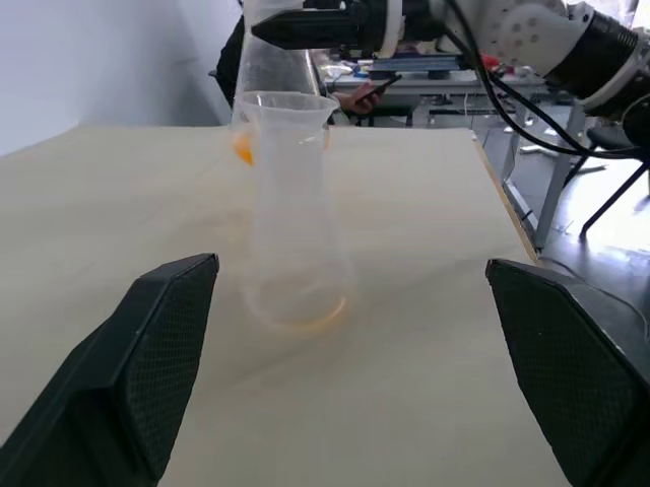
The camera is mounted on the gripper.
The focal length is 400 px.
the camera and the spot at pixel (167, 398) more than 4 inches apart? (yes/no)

No

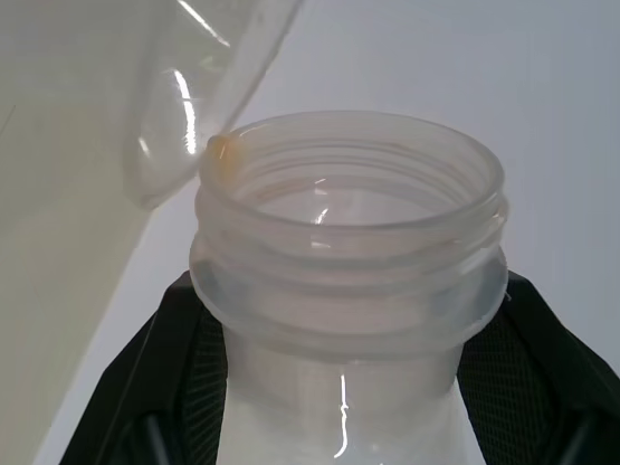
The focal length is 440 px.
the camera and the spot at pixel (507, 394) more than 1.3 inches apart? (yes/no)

Yes

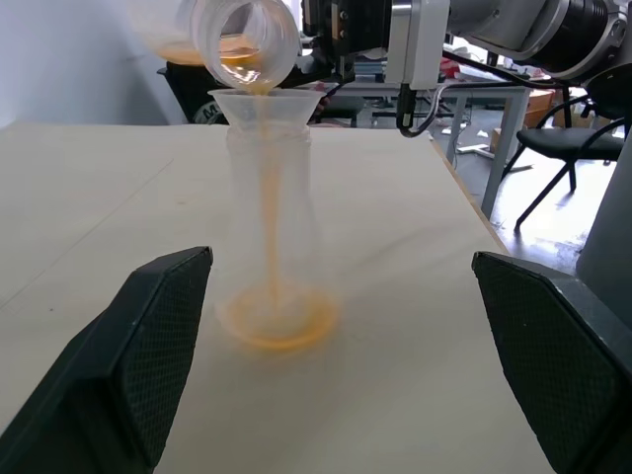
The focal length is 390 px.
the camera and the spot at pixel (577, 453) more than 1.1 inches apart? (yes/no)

Yes

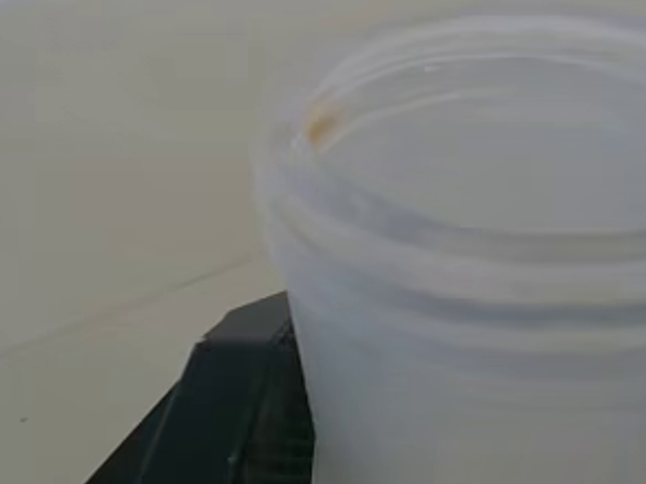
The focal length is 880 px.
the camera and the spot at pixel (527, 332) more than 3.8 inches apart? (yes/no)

No

